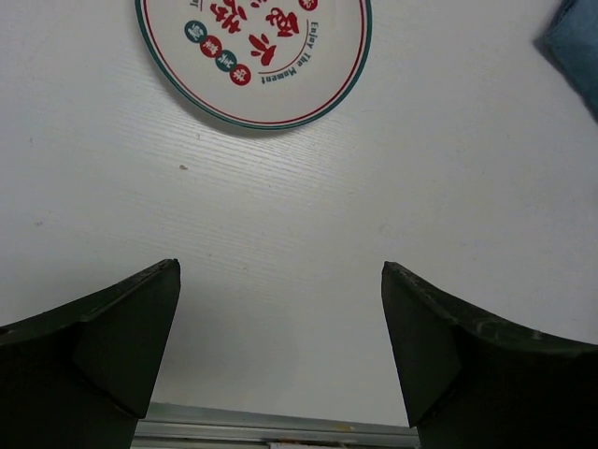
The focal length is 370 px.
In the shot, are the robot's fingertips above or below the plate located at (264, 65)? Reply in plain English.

In the shot, the robot's fingertips are below the plate located at (264, 65).

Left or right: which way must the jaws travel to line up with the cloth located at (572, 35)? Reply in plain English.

right

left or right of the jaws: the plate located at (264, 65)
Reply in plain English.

My answer: left.

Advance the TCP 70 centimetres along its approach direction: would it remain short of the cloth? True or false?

false

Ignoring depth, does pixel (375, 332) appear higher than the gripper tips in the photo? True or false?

False.

